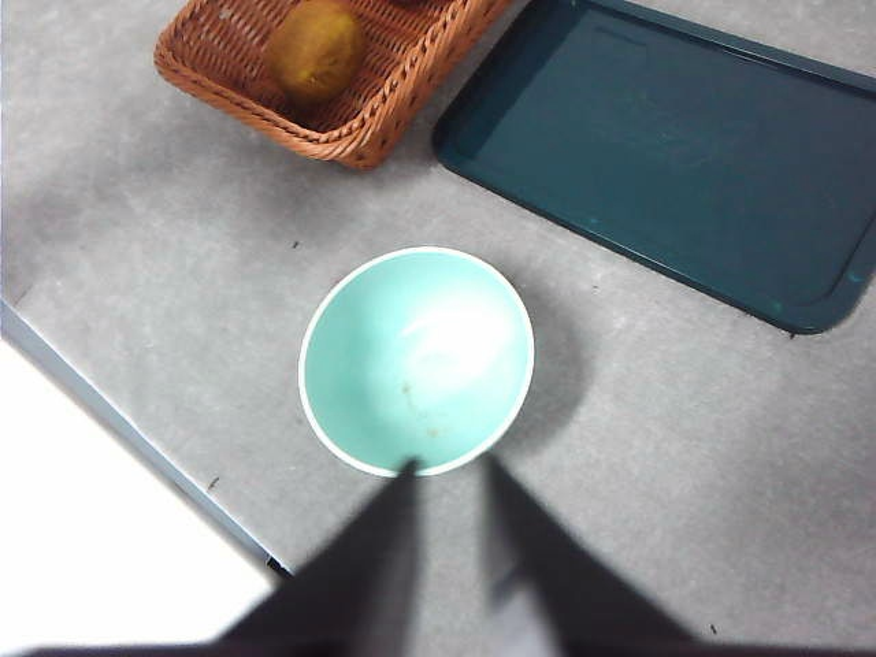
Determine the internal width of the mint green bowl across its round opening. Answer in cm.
11cm
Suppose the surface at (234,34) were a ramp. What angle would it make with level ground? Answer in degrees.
71 degrees
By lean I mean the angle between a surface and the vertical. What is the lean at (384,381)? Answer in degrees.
60 degrees
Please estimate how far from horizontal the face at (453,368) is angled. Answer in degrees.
1 degree
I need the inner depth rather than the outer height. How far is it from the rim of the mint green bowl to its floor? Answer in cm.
5cm
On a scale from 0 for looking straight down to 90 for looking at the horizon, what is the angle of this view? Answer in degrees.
25 degrees
